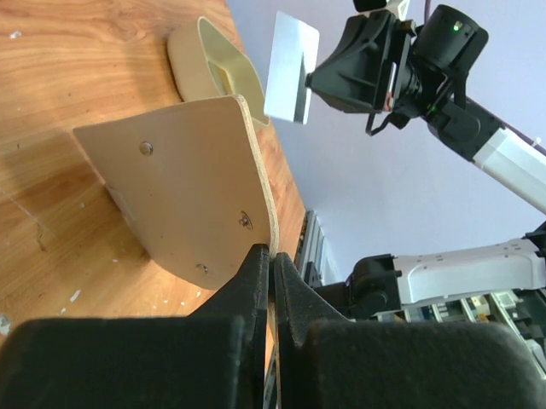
**Question:** Pick the farther one: the point at (206, 216) or the point at (510, 247).
**Answer:** point at (510, 247)

**Question:** Compare the point at (278, 205) with the point at (69, 35): which one is closer to the camera?
**Answer:** point at (69, 35)

**Question:** Between the point at (112, 83) and the point at (164, 208), which is at greater depth?
**Answer:** point at (112, 83)

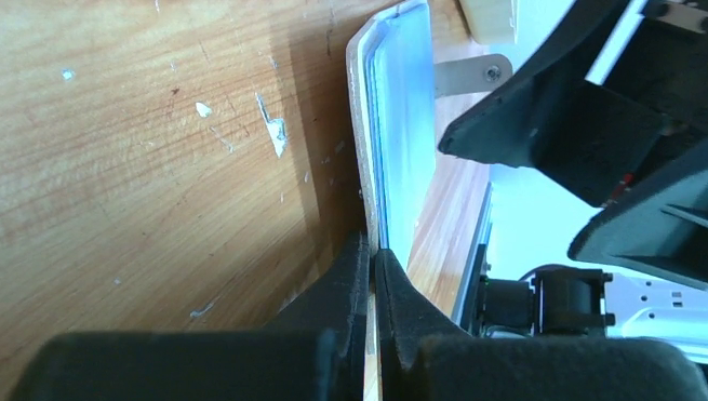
**Question:** Pick the farther one: the point at (410, 36) or the point at (284, 213).
**Answer:** point at (410, 36)

**Question:** Compare the point at (476, 223) with the point at (80, 269): which one is closer to the camera?
**Answer:** point at (80, 269)

**Question:** Between the point at (659, 291) and the point at (200, 91), which is at greater depth?
**Answer:** point at (659, 291)

